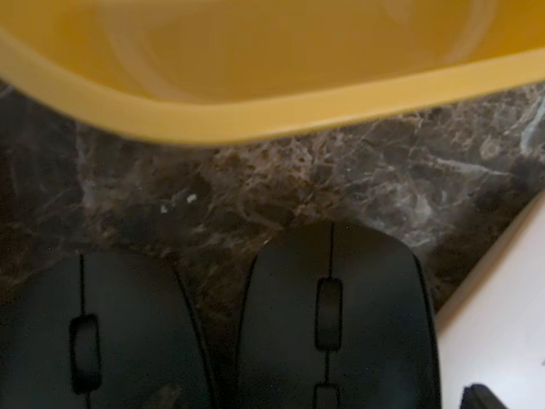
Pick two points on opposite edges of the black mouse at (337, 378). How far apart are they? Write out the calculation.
Physical size ≈ 5.3 cm
Endpoints: (237, 378), (438, 378)
Size in pixels = 438 − 237 = 201 px
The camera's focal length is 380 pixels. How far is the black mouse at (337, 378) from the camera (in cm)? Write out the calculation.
Distance = focal length × physical size / size in pixels = 380 × 5.3 / 201 = 10.0 cm
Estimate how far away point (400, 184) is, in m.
0.139
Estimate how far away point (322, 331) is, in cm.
10.1
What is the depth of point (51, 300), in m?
0.101
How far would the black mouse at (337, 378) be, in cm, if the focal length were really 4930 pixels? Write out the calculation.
Distance = focal length × physical size / size in pixels = 4930 × 5.3 / 201 = 130.0 cm
